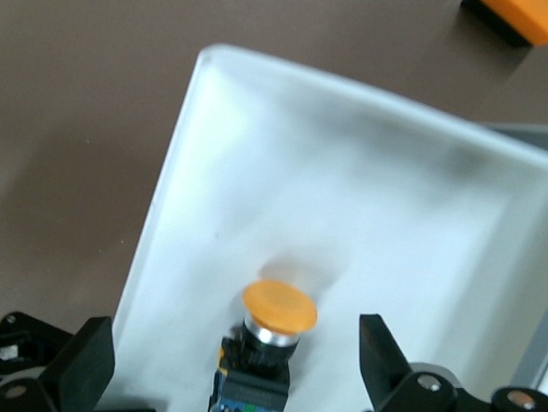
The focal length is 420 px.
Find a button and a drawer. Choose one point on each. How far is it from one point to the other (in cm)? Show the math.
Button: pixel (277, 310), depth ~ 19.5 cm
Drawer: pixel (240, 180), depth ~ 21.4 cm
Difference across the image ~ 6.3 cm
Depth difference = 21.4 - 19.5 = 1.9 cm
Distance = sqrt(difference across the image**2 + depth difference**2) = sqrt(6.3**2 + 1.9**2) = 6.6 cm
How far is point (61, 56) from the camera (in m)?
0.402
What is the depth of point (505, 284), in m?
0.226
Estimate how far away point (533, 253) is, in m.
0.215
